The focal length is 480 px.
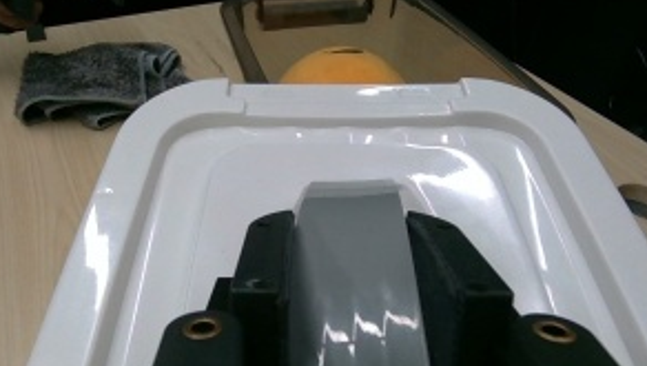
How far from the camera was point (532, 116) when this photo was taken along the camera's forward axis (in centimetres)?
18.5

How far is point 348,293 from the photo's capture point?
0.078m

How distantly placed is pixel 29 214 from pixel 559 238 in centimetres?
36.8

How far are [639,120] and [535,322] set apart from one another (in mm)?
2068

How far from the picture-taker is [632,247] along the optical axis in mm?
128

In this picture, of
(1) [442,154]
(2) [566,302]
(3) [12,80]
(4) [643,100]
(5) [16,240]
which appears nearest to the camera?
(2) [566,302]

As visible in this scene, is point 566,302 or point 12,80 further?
point 12,80

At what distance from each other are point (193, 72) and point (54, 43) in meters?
0.188

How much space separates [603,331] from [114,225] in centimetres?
12.5

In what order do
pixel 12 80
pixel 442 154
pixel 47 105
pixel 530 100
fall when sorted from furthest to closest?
pixel 12 80, pixel 47 105, pixel 530 100, pixel 442 154

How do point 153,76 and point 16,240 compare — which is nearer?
point 16,240

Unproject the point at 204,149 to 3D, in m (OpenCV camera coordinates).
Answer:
(-0.042, -0.012, 0.169)

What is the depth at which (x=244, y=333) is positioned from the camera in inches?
2.72

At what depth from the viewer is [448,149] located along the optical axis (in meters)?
0.174

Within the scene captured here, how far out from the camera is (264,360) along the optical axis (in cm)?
6.9

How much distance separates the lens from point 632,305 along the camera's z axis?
0.354ft

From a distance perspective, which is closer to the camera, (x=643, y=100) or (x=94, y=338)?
(x=94, y=338)

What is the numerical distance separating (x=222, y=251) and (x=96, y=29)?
23.46 inches

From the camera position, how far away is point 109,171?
153 mm

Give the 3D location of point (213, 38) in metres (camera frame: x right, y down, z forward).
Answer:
(-0.139, -0.181, 0.613)

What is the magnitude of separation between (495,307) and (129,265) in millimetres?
91

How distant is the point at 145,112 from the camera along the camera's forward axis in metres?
0.176

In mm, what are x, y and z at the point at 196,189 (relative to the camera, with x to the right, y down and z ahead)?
(-41, 2, 151)
